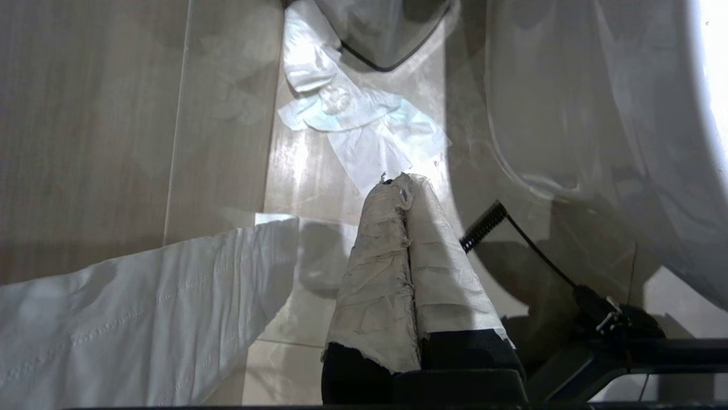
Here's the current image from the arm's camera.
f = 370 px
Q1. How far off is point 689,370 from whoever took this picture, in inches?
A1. 13.5 inches.

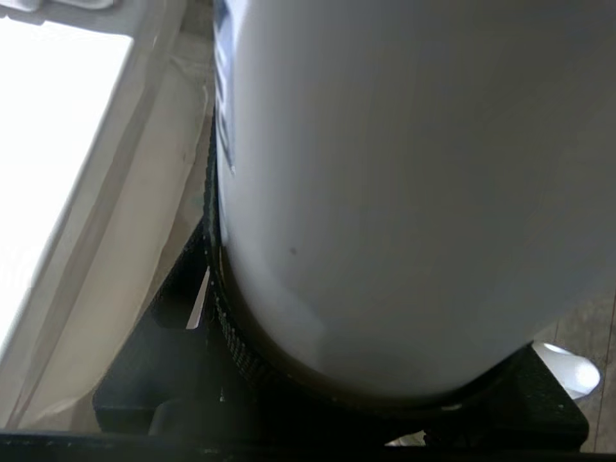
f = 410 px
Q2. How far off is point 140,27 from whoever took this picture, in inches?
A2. 8.8 inches.

